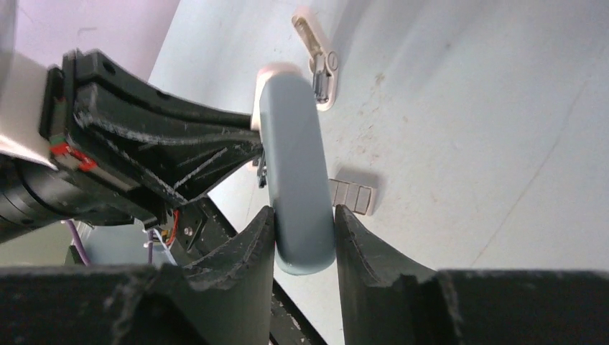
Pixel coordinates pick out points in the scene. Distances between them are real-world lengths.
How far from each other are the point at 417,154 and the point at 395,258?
234 mm

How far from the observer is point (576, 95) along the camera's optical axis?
23.0cm

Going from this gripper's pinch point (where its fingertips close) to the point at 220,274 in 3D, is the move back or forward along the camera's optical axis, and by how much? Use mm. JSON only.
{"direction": "back", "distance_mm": 81}

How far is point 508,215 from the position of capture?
9.73 inches

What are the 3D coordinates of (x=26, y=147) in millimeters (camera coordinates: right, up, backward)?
(-123, 11, -134)

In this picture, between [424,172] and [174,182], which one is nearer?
[174,182]

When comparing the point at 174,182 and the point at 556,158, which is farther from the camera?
the point at 556,158

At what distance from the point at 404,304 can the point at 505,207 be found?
253mm

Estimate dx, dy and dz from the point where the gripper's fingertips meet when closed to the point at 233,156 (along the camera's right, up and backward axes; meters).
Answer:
(-0.052, 0.030, -0.072)

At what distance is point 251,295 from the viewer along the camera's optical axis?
0.068 m

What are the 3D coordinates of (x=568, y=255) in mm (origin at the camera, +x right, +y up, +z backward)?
(190, -60, -223)

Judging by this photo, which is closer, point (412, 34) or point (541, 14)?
point (541, 14)

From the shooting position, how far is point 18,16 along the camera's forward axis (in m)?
0.516

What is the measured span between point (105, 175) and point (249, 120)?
94 millimetres

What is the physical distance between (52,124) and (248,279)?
0.139 metres

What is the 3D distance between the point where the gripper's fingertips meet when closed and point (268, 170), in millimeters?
26

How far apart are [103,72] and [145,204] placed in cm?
8.1

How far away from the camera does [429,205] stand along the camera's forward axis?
0.935 feet

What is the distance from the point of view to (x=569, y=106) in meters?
0.231

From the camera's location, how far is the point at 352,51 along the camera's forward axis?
0.354 m

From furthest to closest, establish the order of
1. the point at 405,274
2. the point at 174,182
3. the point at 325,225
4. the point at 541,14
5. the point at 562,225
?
the point at 541,14 → the point at 562,225 → the point at 174,182 → the point at 325,225 → the point at 405,274

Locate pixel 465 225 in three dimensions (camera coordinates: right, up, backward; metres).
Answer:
(0.136, -0.045, -0.265)

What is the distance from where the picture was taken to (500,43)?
26.3 centimetres

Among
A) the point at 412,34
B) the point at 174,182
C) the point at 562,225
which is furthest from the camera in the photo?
the point at 412,34

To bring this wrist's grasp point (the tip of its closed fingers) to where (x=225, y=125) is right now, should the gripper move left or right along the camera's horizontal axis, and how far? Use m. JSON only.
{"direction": "left", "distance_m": 0.054}

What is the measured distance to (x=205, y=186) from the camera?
22.6 centimetres

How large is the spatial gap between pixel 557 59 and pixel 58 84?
1.104 feet
